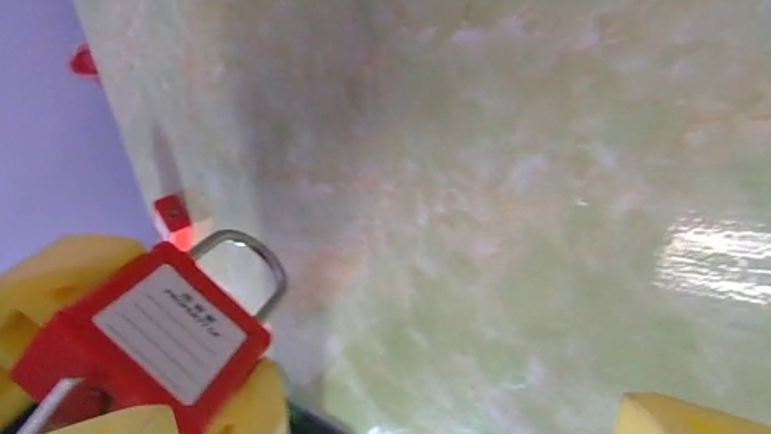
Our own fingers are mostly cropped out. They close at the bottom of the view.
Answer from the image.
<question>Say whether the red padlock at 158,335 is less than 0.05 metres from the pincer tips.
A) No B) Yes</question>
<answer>A)</answer>
